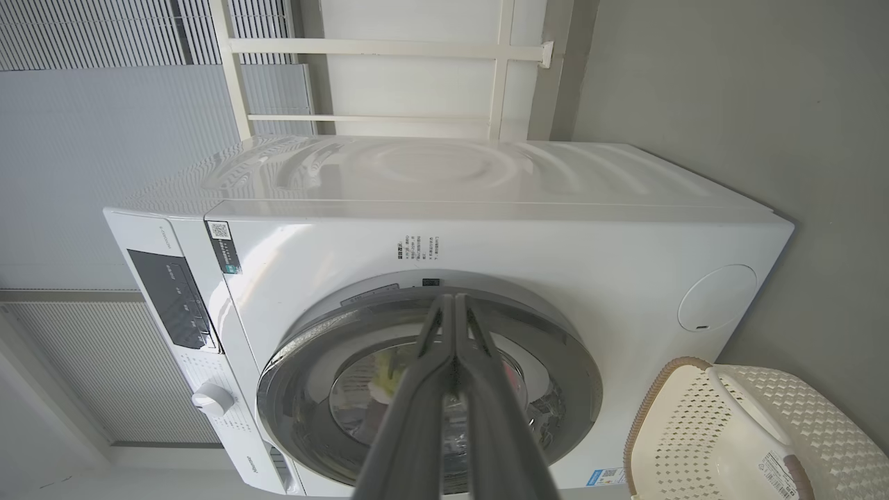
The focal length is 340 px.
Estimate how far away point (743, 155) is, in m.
0.439
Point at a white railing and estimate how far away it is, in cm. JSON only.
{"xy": [498, 51], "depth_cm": 87.3}
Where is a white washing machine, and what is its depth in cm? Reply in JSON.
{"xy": [297, 245], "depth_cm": 35.9}
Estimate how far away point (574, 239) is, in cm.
35.9
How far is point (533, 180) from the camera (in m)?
0.455
